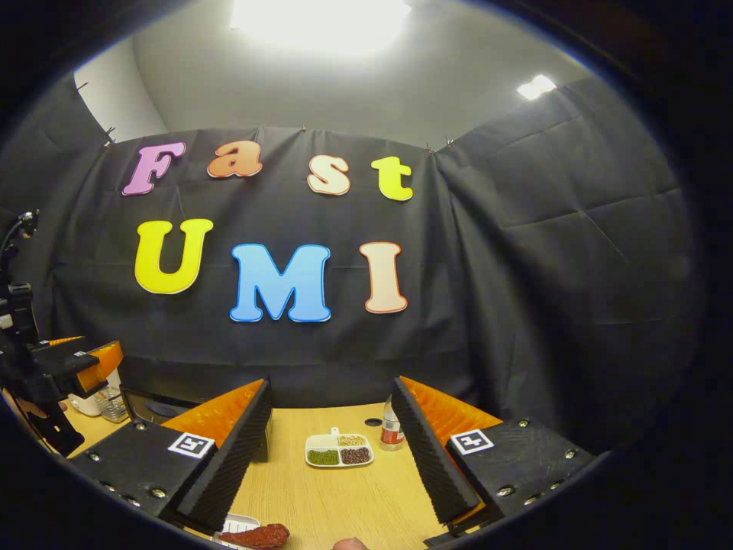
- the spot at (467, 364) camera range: 91.4cm
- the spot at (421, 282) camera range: 93.9cm
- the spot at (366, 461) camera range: 38.9cm
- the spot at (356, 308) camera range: 84.0cm
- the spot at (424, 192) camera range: 108.4cm
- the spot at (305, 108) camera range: 151.6cm
